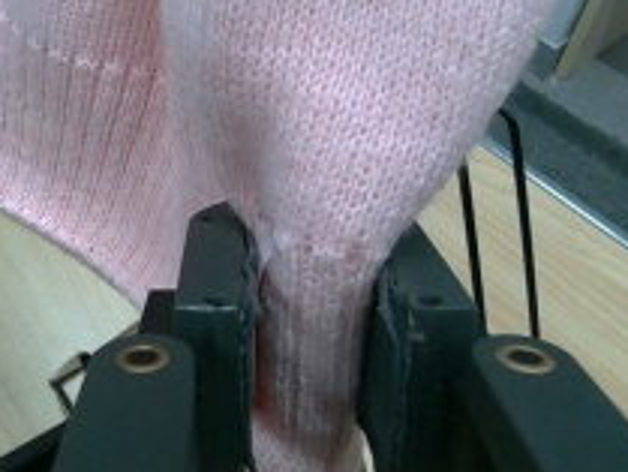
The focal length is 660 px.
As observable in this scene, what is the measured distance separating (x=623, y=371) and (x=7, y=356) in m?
0.330

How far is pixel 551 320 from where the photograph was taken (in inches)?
15.22

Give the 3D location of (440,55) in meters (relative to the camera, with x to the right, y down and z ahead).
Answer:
(0.014, -0.021, 0.077)

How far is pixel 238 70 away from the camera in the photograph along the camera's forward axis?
8.1cm

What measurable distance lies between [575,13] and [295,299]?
4.753 ft

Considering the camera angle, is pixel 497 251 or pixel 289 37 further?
pixel 497 251

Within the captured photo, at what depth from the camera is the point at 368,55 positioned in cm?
7.8

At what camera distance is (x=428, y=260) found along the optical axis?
88mm

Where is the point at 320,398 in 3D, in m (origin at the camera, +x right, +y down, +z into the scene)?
(0.001, 0.023, 0.094)

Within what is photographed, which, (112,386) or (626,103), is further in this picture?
(626,103)

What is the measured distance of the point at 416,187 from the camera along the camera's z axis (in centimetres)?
8.4

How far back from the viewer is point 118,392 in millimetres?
61

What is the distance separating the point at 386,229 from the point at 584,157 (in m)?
1.354

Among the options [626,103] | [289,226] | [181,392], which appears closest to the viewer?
[181,392]

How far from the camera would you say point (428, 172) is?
0.274 ft

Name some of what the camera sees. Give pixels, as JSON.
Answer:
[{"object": "pink knit hat", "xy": [100, 34]}]

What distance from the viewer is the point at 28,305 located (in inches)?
13.86
